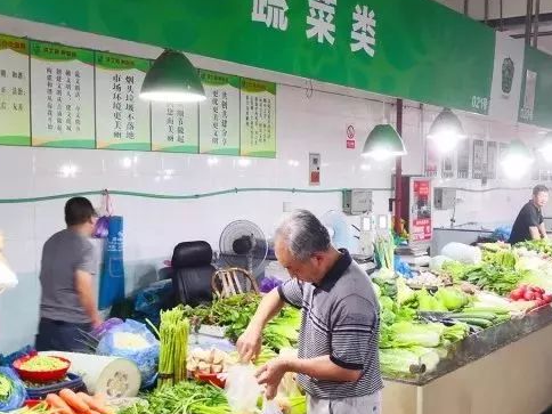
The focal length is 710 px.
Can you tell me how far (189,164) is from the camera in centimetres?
746

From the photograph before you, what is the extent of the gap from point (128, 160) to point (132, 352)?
3.30m

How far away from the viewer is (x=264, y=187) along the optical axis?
27.4 feet

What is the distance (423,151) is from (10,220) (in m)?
7.04

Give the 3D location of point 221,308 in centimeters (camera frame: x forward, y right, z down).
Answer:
(502, -38, 72)

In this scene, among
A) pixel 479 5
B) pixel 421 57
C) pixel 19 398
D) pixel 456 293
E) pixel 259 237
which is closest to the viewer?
pixel 19 398

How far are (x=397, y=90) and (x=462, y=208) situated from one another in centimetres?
862

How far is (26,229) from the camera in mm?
6055

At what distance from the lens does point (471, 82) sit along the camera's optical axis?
520 cm

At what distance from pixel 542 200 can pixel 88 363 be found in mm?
7994

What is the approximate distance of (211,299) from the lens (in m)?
6.71

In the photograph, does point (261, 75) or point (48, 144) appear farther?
point (261, 75)

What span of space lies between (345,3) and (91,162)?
3533 millimetres

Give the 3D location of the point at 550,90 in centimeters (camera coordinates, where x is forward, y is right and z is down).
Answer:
(658, 258, -109)

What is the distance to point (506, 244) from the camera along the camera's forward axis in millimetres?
8870

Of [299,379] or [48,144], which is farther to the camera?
[48,144]

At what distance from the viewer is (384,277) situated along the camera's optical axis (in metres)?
6.17

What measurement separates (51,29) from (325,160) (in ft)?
13.6

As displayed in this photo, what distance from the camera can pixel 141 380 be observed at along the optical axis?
3.85m

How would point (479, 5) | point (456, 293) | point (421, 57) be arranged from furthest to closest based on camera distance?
point (479, 5) > point (456, 293) > point (421, 57)

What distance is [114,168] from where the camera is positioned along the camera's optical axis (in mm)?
6744

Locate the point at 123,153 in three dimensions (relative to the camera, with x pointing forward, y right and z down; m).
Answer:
(6.81, -1.43, -0.51)

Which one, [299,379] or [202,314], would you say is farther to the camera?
[202,314]
